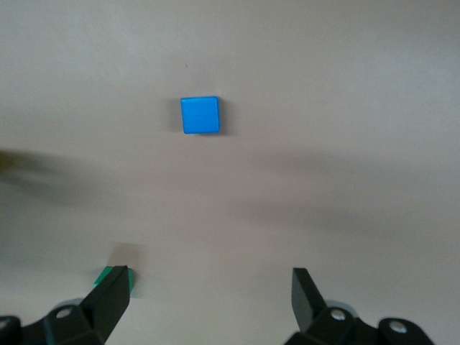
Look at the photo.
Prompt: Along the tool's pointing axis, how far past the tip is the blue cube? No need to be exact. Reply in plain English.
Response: About 0.23 meters.

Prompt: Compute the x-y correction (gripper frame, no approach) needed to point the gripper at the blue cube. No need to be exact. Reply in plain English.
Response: Roughly 0.03 meters left and 0.11 meters up.

